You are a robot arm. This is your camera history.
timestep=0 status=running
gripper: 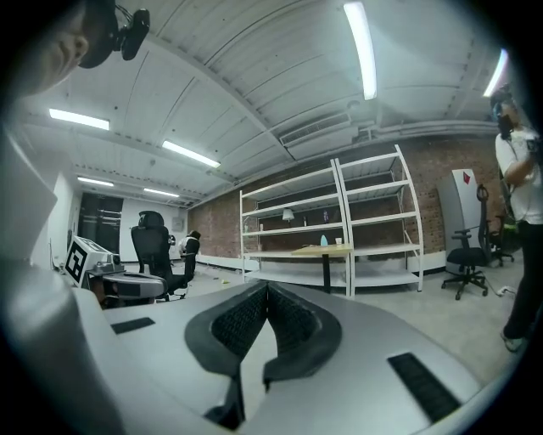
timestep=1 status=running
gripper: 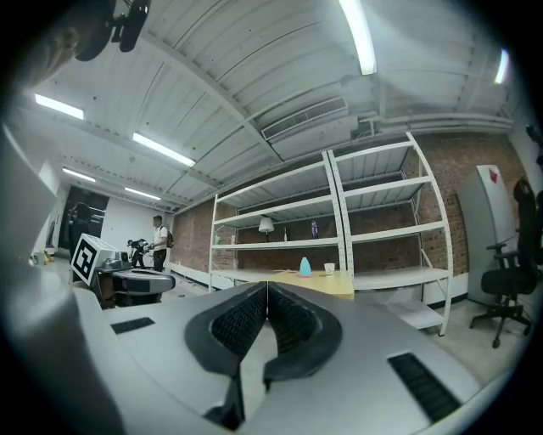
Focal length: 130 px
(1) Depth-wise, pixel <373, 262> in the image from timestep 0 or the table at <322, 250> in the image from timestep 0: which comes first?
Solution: table at <322, 250> in the image from timestep 0
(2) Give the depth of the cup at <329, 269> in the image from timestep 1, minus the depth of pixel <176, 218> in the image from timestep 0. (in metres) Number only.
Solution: -4.63
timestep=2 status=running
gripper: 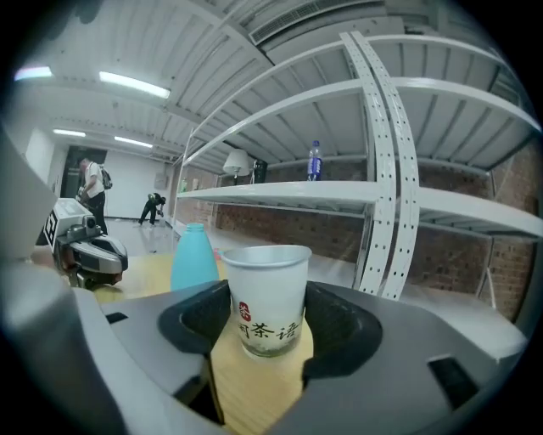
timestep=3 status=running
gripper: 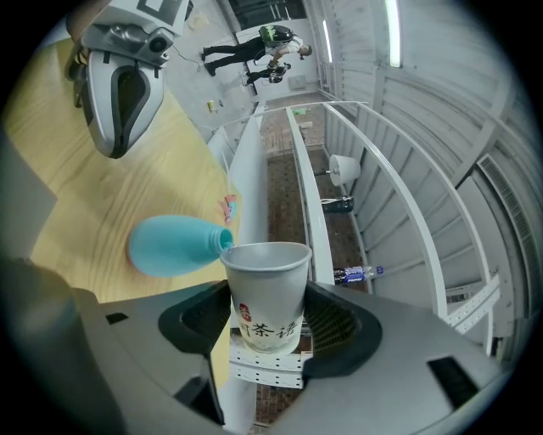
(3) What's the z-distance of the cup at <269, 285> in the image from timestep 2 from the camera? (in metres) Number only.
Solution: 0.07
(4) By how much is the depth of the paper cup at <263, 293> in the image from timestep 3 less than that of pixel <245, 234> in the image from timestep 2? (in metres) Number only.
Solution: 1.42
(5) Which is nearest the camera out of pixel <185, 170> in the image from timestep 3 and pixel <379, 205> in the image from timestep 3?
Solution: pixel <185, 170> in the image from timestep 3
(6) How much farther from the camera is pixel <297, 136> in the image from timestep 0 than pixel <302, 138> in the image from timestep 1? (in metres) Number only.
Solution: 0.29
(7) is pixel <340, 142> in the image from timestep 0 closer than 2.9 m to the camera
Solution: yes
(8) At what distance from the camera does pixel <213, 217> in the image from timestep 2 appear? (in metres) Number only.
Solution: 1.87
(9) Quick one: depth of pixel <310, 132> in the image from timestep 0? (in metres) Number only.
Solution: 1.89
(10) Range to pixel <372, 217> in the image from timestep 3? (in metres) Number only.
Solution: 0.70
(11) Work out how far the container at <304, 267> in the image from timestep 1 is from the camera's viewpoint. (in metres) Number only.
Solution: 0.85
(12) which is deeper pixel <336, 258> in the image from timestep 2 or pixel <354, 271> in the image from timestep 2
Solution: pixel <336, 258> in the image from timestep 2
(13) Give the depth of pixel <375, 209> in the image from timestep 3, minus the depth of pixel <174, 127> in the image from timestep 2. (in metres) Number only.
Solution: -1.80
